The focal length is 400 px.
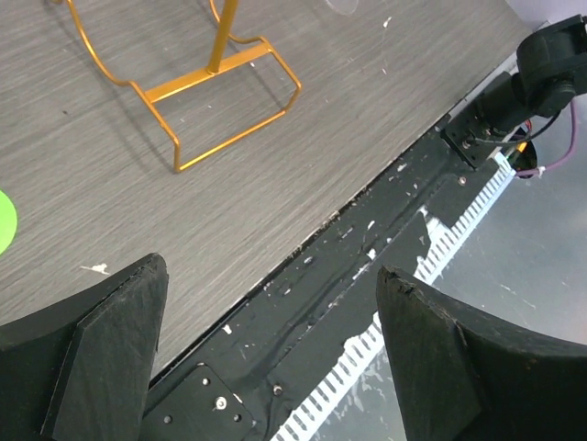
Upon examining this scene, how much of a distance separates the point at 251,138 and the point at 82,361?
0.36 m

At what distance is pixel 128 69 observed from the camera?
15.55 inches

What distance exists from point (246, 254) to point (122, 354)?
0.28m

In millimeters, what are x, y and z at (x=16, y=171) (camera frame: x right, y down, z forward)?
(-236, -42, 329)

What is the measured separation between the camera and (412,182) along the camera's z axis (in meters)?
0.49

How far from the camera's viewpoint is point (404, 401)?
0.12 metres

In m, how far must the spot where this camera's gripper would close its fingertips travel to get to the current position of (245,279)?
0.23

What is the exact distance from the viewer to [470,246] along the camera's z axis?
0.49m

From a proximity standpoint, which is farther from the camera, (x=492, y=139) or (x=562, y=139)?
(x=562, y=139)

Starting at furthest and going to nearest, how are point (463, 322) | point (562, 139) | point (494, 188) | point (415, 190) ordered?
point (562, 139) > point (494, 188) > point (415, 190) > point (463, 322)

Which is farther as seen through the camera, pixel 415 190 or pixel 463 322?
pixel 415 190

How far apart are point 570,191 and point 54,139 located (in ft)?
2.23

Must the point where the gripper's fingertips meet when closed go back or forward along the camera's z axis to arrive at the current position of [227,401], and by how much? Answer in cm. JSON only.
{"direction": "forward", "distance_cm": 18.3}

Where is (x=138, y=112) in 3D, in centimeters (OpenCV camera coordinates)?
(-15.3, -10.6, 38.5)

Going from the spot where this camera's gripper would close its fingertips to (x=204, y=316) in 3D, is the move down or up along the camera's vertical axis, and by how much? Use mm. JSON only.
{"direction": "down", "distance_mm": 67}

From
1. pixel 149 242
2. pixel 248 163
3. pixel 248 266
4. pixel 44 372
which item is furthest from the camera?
pixel 248 163

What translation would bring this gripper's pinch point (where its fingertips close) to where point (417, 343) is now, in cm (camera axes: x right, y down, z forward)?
(4.1, 1.4, -4.3)

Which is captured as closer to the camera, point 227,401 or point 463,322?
point 463,322

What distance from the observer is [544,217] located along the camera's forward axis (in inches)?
22.19

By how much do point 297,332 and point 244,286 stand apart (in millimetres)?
67

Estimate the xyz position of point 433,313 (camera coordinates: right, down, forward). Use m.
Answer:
(0.033, 0.022, 0.095)

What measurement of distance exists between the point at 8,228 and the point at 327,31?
42.5cm

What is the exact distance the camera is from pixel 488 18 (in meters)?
0.67

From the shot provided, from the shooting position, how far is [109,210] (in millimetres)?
348

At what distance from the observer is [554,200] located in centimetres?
58.2

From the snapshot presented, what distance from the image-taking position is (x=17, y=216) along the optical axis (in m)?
0.32

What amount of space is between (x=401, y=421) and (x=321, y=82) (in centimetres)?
38.5
